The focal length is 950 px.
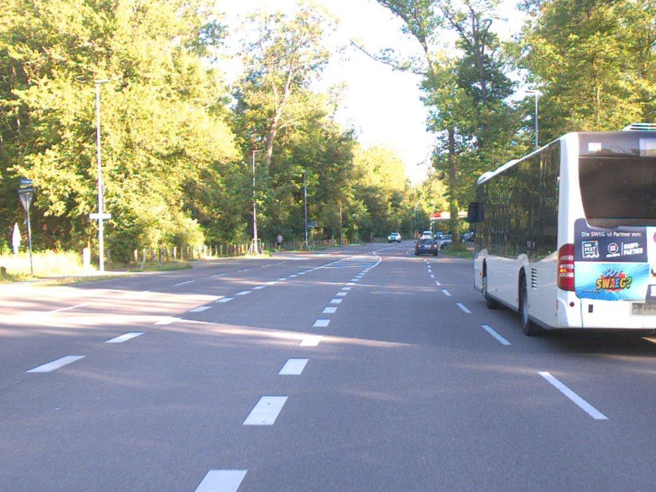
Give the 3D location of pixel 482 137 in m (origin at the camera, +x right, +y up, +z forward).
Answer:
(12.53, 8.41, 76.26)

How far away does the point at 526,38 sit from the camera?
67.4m

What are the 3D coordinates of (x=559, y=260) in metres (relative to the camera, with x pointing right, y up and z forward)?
(3.05, -0.18, 12.31)

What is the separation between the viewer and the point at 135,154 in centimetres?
4859

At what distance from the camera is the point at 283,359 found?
12.0 meters

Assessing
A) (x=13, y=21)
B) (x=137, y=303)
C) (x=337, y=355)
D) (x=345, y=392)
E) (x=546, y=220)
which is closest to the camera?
(x=345, y=392)

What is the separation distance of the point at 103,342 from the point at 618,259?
7.32m

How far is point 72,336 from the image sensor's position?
1488 cm

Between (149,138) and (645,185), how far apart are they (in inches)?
1487

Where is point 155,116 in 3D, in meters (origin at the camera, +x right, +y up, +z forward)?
(-8.56, 6.15, 48.02)

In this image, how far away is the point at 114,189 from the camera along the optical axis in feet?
158

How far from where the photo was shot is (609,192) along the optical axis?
11427 millimetres

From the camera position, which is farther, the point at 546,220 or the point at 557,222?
the point at 546,220

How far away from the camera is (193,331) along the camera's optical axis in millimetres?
15461

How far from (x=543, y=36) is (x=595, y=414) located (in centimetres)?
6669

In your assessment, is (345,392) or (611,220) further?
(611,220)

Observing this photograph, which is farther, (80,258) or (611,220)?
(80,258)

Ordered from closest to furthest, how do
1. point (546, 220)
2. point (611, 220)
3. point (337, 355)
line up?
point (611, 220), point (337, 355), point (546, 220)

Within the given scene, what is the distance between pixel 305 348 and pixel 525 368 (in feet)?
11.1

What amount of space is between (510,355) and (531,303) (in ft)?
8.58

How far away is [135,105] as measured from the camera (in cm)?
4789

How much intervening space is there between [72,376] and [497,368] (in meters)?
4.80

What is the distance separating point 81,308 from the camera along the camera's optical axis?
21017mm
